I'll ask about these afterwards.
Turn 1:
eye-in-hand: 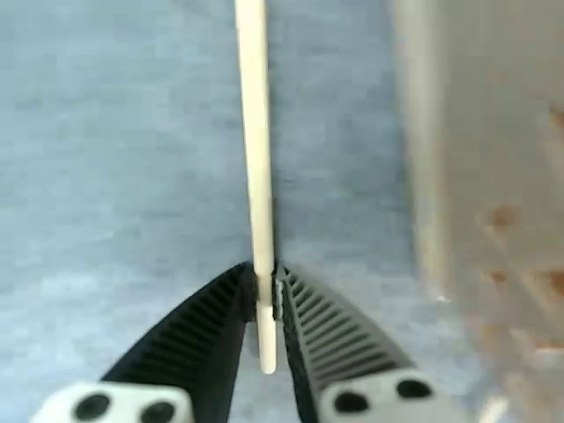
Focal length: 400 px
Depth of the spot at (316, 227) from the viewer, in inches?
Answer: Approximately 4.3 in.
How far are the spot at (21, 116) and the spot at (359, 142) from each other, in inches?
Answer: They're about 3.0 in apart.
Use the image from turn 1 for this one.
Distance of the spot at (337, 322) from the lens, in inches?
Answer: I'd estimate 3.8 in.
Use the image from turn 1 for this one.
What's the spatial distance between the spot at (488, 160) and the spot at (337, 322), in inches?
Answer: Best guess: 2.1 in.
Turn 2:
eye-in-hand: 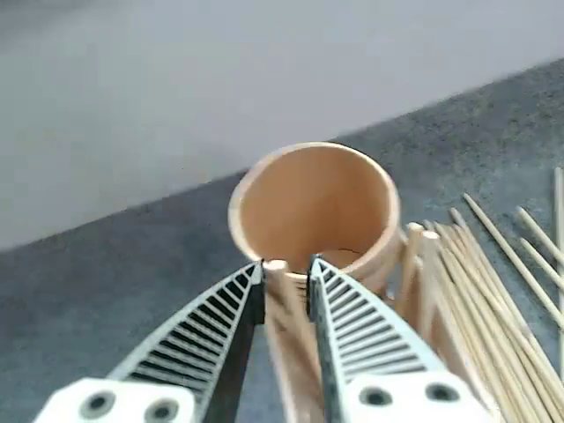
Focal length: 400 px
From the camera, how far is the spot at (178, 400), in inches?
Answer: Roughly 2.8 in.
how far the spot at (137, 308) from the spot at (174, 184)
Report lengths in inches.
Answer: approx 6.1 in
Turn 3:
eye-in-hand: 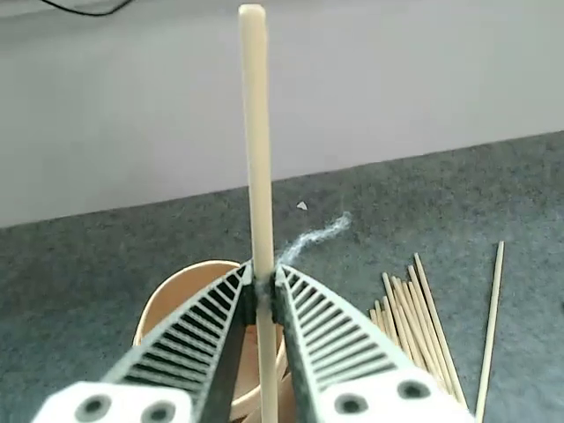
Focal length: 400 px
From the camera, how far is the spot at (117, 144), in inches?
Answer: About 16.6 in from the camera.
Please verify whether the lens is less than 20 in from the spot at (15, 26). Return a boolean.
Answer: true
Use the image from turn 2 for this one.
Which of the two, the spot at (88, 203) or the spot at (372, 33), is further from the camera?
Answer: The spot at (88, 203) is farther.
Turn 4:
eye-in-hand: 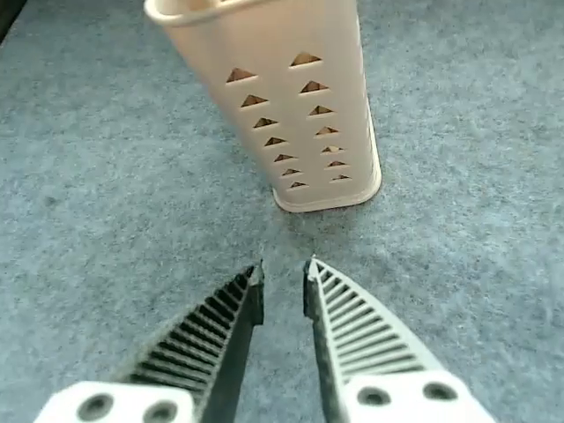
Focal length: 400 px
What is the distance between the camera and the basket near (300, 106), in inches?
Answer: The basket near (300, 106) sits about 6.9 in away.
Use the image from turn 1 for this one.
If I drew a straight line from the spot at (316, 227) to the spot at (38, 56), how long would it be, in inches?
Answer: 2.9 in
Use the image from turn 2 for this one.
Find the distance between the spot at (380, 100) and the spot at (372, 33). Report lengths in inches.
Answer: Around 3.1 in, point to point.
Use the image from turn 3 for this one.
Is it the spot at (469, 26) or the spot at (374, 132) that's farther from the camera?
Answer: The farther one is the spot at (374, 132).
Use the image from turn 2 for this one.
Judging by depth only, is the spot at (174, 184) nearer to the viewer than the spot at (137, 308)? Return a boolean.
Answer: false
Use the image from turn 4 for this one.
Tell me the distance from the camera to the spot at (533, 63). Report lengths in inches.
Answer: Depth: 9.8 in.
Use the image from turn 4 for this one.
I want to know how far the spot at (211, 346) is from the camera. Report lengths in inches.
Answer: Roughly 3.7 in.
